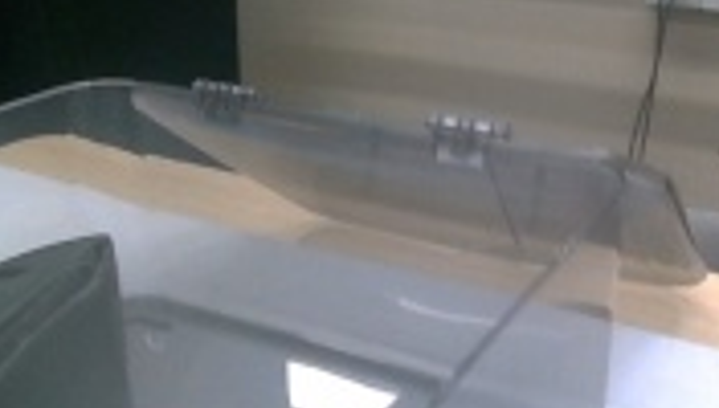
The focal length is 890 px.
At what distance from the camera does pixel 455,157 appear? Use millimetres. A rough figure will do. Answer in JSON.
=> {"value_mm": 299}
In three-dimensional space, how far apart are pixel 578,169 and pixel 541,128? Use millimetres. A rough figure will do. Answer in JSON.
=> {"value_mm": 1301}
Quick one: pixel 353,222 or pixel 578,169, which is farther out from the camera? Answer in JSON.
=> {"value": "pixel 353,222"}
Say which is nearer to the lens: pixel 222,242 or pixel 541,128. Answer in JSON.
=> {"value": "pixel 222,242"}
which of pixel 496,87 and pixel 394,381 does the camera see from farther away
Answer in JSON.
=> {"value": "pixel 496,87"}
